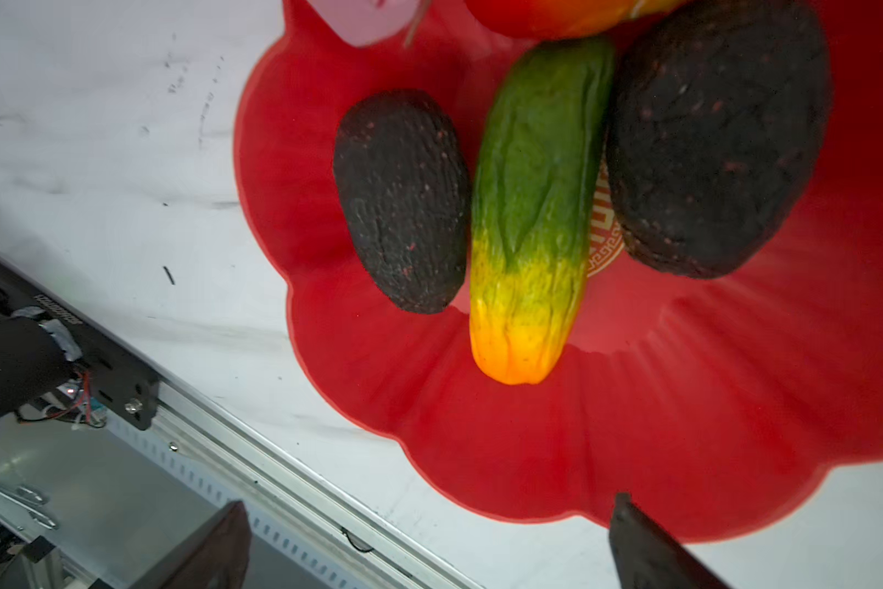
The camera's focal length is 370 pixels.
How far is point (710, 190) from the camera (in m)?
0.104
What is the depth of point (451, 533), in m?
0.272
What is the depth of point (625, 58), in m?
0.112
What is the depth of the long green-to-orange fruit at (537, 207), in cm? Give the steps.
True span ≈ 4.2 cm
Endpoints: (471, 199), (591, 215)
Span in pixels = √((591 - 471)² + (215 - 199)²) = 121 px
Depth = focal length · true span / span in pixels = 370 · 4.2 / 121 = 12.8 cm
